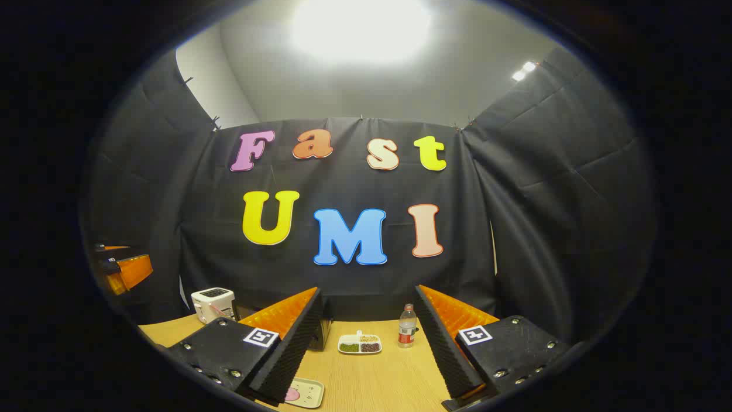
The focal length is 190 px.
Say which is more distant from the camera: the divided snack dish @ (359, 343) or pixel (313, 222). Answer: pixel (313, 222)
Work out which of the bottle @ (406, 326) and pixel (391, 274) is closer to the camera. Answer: bottle @ (406, 326)
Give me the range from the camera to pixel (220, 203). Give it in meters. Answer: 0.858
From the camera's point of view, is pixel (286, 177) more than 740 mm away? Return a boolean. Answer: true
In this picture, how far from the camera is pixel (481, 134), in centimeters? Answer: 98.1
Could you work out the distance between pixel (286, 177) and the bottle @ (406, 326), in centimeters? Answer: 96.1
